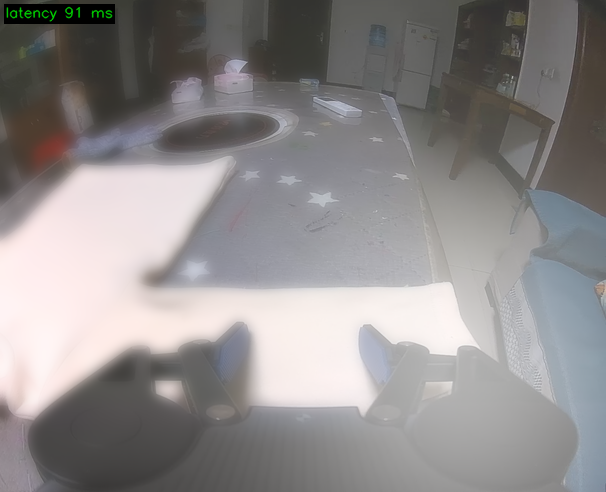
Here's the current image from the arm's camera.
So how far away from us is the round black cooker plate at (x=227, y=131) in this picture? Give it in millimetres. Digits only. 456
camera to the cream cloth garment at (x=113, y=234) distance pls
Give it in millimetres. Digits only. 220
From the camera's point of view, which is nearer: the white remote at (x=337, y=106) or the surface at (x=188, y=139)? surface at (x=188, y=139)
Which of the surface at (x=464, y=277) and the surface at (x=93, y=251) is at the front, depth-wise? surface at (x=93, y=251)
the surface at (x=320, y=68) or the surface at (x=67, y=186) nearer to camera surface at (x=67, y=186)
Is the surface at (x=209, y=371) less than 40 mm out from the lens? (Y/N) N
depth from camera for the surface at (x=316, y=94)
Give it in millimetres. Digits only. 710
